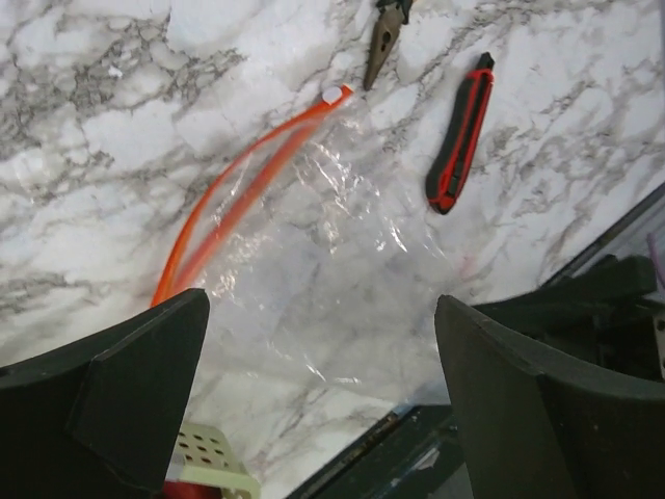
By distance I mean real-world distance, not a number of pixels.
How far are the point at (373, 114) and the point at (395, 473) from each other? No need to be exact. Say it as you would aloud.
Forty centimetres
Compute the depth of the point at (395, 473) in camera coordinates. No need to be exact. Say it as you would aloud.
Forty-eight centimetres
For this image, determine the depth of the point at (373, 114). No need to be exact. Say it as you would aloud.
Thirty-six centimetres
